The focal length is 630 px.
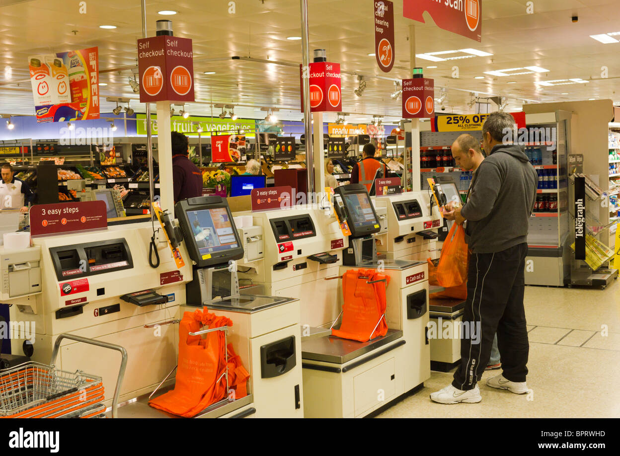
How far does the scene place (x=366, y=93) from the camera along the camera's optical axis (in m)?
19.2

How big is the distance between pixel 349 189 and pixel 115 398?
2.53m

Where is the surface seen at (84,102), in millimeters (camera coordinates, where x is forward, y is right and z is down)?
(9125, -3264, -1813)

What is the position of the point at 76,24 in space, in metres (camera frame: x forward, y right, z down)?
(9.07, -3.36, -2.93)

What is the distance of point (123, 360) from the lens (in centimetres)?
259

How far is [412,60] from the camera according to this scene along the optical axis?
925 cm

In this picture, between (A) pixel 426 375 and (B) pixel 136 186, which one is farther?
(B) pixel 136 186

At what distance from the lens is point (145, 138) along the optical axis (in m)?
18.5

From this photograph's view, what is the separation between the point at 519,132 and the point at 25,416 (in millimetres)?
7400

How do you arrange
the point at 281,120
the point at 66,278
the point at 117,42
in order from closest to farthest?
1. the point at 66,278
2. the point at 117,42
3. the point at 281,120

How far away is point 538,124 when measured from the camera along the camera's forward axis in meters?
8.35

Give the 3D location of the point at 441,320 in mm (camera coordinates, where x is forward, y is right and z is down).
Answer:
(4981, 1032, 728)

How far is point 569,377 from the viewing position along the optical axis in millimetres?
4855

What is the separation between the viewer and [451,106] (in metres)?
24.3

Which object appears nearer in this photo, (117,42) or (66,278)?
(66,278)

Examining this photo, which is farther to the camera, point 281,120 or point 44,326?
point 281,120

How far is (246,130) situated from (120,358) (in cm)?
2175

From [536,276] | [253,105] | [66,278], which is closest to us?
[66,278]

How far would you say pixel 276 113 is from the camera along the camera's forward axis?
25816 mm

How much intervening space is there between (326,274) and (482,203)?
1198 millimetres

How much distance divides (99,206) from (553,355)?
4.04m

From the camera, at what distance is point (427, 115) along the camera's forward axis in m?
6.00

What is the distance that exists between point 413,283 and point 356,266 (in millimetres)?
426
